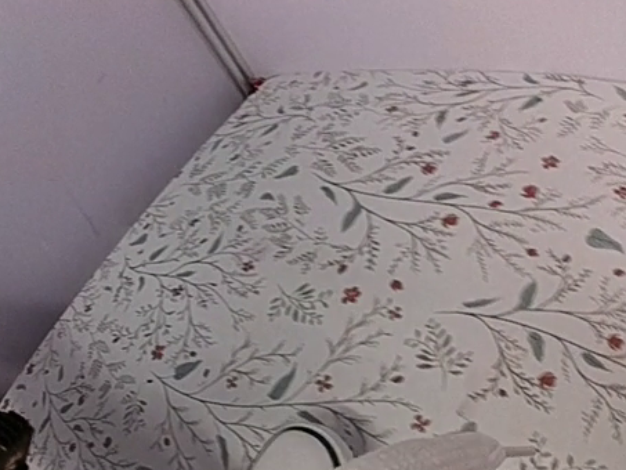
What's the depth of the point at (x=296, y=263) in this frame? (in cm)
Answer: 43.8
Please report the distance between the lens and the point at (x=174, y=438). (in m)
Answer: 0.364
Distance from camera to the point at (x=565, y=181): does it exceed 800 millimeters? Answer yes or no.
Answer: no
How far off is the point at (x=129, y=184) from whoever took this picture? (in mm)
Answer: 704
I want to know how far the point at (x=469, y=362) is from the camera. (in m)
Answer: 0.299
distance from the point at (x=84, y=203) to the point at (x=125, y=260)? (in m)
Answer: 0.139
